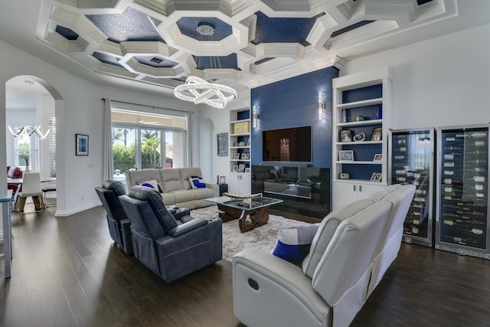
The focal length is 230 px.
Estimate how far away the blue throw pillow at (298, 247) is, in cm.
168.8
